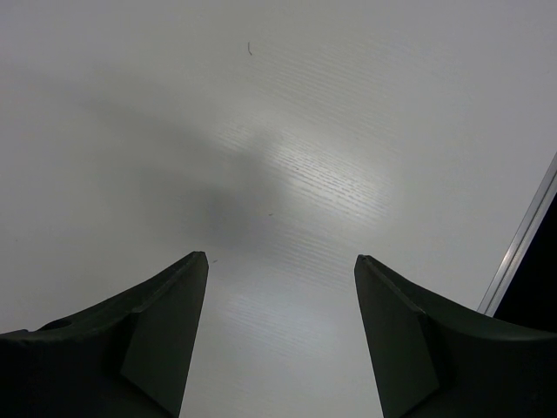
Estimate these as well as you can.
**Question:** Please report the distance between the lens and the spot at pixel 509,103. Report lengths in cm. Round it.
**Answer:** ~32 centimeters

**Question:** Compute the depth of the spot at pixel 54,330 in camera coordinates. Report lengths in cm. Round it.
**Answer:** ~7 centimeters

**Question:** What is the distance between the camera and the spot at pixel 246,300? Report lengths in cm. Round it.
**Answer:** ~33 centimeters

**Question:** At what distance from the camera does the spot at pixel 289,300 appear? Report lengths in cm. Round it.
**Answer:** ~33 centimeters

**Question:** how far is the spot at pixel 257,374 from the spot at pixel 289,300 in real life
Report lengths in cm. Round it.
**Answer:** ~8 centimeters

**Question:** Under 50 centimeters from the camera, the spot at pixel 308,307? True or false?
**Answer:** true

